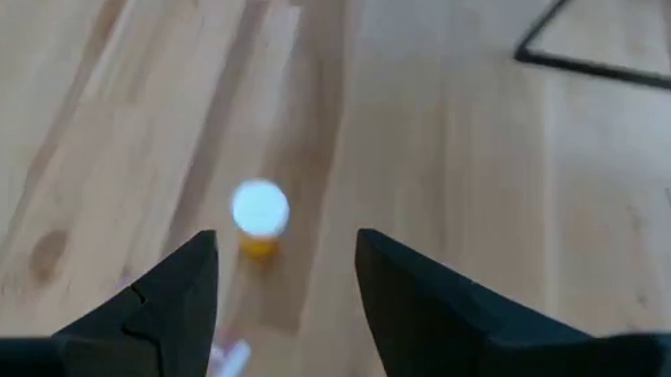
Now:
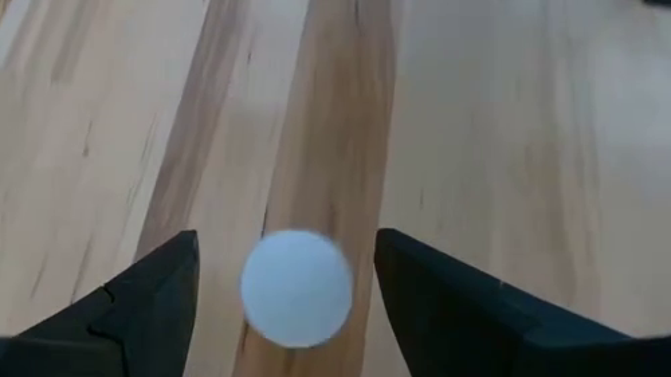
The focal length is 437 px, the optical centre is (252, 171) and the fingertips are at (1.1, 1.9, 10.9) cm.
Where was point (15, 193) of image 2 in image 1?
[102, 176]
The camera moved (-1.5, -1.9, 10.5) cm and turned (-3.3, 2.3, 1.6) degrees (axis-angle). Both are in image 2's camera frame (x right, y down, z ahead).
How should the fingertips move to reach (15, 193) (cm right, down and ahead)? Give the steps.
Same point in image 1: (102, 176)
Lens distortion: small
Corrected for the turn = (102, 176) rotated by (3.3, -2.3, -1.6) degrees = (82, 155)
Disparity in x = 82 - 15 = 67 px
Pixels from centre = 82 - 252 = -170 px
Depth = (focal length * move right - pixels from centre * move ahead) / disparity = (437 * (-1.5) - (-170) * 10.5) / 67 = (-655.5 - (-1785)) / 67 = 1129.5 / 67 = 16.9 cm
Right of the camera ≈ -9.3 cm
Down from the camera ≈ 0.8 cm
From the fingertips = (right, down, depth) - fingertips = (-9.3, 0.8, 16.9) - (1.1, 1.9, 10.9) = (-10.4, -1.1, 6.0) cm
Between the fingers? no
